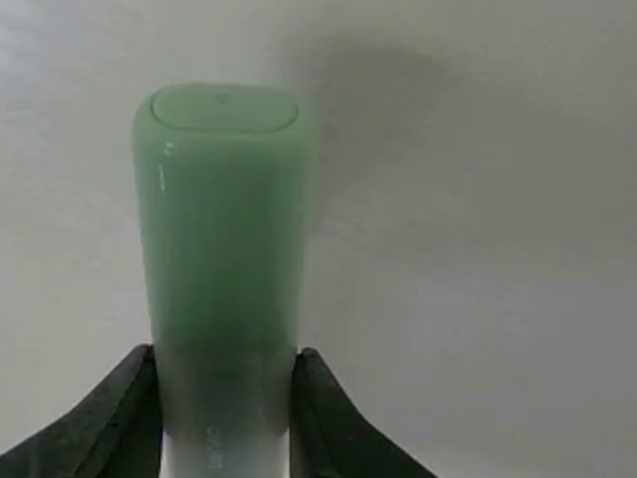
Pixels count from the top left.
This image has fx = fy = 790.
Of point [523, 284] and point [483, 85], the more distant from the viewpoint is point [523, 284].
Looking through the camera, point [33, 129] is about 14.5 centimetres away.
The vector from point [485, 348] to the mint-green highlighter @ [224, 219] has a length of 9.3 centimetres.
The distance from the camera to point [201, 350] comes out to 12.8 centimetres.
Along the camera's viewing axis, the mint-green highlighter @ [224, 219] is 11.1 centimetres out.
Between point [485, 348] and point [169, 27], the one that lies farther from the camera is point [485, 348].
Relative to the camera, point [390, 141] sits at a depth of 15.0 centimetres.
